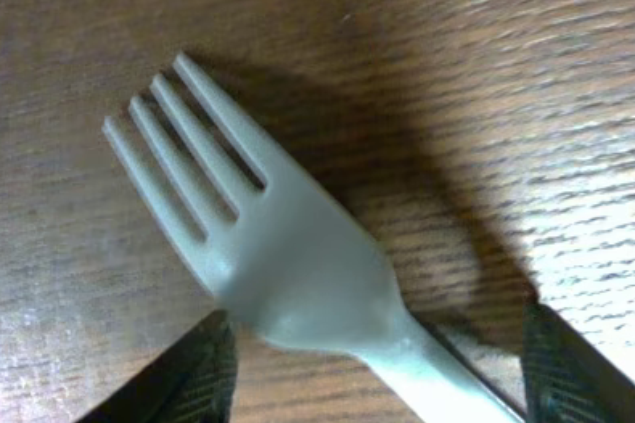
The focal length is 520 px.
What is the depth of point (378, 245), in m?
0.091
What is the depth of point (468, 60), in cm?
8.1
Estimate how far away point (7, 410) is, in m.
0.103
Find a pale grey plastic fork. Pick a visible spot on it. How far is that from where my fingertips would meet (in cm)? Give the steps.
Where the fingertips would meet: pixel (362, 337), depth ≈ 9.5 cm
Pale grey plastic fork: pixel (291, 267), depth ≈ 8.4 cm
Forward = object depth − fingertip depth = 8.4 − 9.5 = -1.1 cm
Right of the fingertips ≈ -1.1 cm
Down from the fingertips ≈ -1.5 cm
Total distance = √(forward² + right² + down²) = √((-1.1)² + (-1.1)² + (-1.5)²) = 2.2 cm
